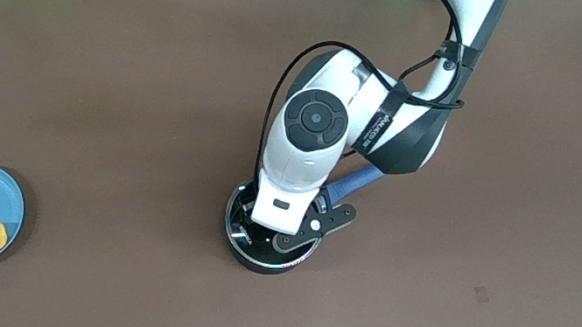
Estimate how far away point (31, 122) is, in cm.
115.5
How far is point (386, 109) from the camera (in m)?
0.651
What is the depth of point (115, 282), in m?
1.048
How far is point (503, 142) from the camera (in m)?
1.140
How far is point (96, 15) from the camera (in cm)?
123.3
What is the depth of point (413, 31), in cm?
121.5
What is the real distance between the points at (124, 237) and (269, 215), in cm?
41.9
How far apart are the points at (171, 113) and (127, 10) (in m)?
0.267
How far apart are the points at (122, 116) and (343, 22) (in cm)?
51.6
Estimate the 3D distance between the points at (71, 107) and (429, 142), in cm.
74.7
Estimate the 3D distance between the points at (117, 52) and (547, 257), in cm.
93.4
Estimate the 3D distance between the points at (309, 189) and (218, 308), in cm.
40.2
